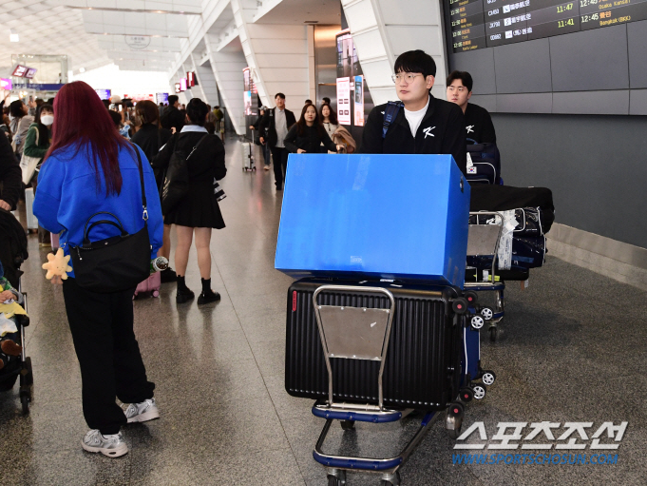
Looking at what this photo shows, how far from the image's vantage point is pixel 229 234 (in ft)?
29.5

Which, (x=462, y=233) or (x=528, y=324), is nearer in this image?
(x=462, y=233)

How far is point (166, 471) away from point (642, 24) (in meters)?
5.24

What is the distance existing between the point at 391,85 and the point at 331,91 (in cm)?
993

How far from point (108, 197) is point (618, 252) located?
5176mm

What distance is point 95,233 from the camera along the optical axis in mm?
3014

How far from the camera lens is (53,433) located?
11.1ft

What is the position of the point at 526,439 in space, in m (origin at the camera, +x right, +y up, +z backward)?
(0.95, -0.92, -3.19)

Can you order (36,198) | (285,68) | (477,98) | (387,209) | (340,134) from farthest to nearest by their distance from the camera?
(285,68) → (340,134) → (477,98) → (36,198) → (387,209)

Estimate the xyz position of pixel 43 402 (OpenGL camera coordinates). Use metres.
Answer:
(-1.54, -0.88, -3.74)

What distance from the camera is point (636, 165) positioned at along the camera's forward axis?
6.31 meters

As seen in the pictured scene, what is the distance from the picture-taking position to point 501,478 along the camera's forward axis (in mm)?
2851

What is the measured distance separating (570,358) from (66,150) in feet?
10.4

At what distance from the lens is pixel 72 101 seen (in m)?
2.97

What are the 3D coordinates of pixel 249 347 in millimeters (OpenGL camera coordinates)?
(-503, -709, -4616)

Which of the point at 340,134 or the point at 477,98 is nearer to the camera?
the point at 477,98

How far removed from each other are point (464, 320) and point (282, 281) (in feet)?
12.8

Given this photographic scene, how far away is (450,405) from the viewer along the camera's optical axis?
282cm

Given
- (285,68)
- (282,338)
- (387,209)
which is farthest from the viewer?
(285,68)

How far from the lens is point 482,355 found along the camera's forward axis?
14.4ft

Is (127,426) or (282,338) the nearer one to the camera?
(127,426)

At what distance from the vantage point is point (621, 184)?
257 inches

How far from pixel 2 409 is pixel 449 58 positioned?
760 centimetres
